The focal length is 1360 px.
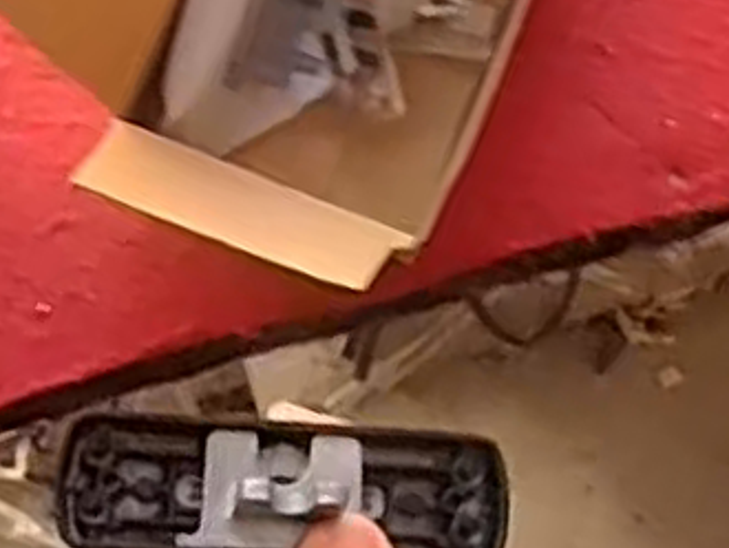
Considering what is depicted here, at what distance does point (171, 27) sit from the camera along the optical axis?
0.478 metres

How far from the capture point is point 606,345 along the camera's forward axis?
1322 mm

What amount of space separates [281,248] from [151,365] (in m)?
0.092

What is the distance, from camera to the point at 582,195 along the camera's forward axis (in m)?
0.514

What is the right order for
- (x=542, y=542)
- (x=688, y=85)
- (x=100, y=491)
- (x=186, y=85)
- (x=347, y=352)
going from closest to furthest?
(x=100, y=491) < (x=186, y=85) < (x=688, y=85) < (x=347, y=352) < (x=542, y=542)

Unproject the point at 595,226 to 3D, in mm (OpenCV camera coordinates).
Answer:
(85, -18, 513)

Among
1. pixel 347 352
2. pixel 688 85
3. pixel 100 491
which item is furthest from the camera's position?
pixel 347 352

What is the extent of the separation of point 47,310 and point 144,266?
3.9 centimetres

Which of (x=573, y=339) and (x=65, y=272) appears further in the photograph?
(x=573, y=339)

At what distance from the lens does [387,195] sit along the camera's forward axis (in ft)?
1.651

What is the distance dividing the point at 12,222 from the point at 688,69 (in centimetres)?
26.1

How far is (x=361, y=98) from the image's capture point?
1.655 ft

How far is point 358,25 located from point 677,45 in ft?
0.421

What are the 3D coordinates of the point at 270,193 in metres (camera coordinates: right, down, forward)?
(-0.031, -0.026, 0.441)

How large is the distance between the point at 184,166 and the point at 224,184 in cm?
1.4

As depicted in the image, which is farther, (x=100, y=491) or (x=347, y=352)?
(x=347, y=352)

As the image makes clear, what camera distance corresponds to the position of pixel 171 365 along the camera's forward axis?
0.497 metres

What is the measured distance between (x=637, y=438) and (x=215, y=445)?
1052mm

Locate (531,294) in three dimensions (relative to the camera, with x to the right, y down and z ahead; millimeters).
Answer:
(133, 16, 1111)

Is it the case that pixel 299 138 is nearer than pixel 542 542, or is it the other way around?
pixel 299 138

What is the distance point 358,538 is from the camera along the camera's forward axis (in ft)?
0.977

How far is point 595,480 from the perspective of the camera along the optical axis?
1307mm

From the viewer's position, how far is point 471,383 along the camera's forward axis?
4.272ft
